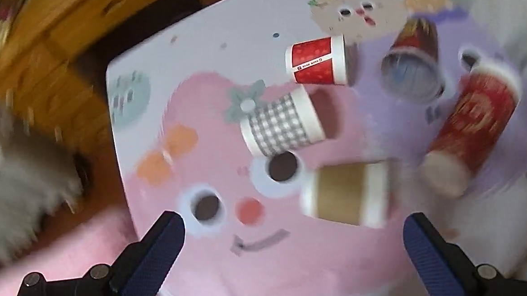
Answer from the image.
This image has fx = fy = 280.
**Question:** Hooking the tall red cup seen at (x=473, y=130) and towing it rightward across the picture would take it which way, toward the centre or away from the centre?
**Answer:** Away from the centre.

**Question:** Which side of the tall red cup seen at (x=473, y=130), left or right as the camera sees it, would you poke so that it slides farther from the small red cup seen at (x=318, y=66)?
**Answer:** Left.

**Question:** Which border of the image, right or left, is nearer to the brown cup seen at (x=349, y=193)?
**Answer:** Right.

